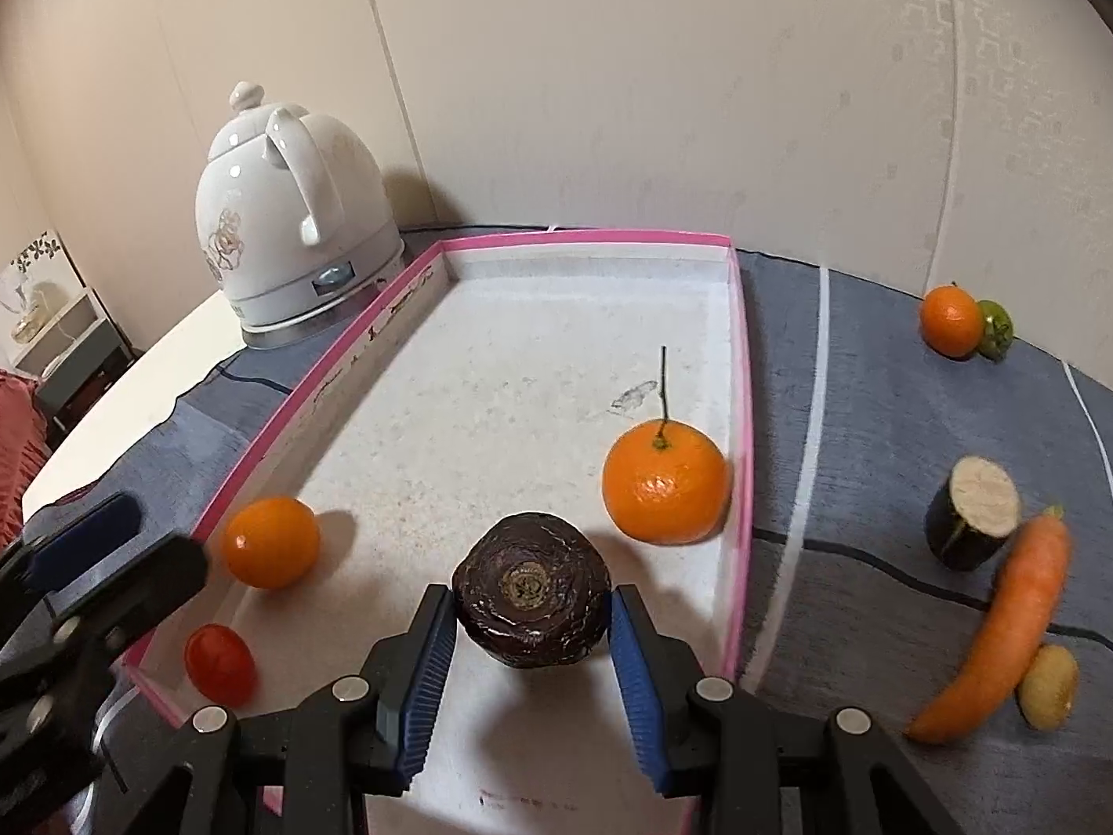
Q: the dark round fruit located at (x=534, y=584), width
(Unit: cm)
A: 4.0 centimetres
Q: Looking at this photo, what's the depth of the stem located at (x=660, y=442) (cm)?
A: 13.6 centimetres
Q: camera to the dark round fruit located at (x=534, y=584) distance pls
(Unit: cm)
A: 11.5 centimetres
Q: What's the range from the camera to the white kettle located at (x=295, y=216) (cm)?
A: 24.5 centimetres
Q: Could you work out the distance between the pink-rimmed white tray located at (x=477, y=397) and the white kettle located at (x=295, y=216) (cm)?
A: 17.9 centimetres
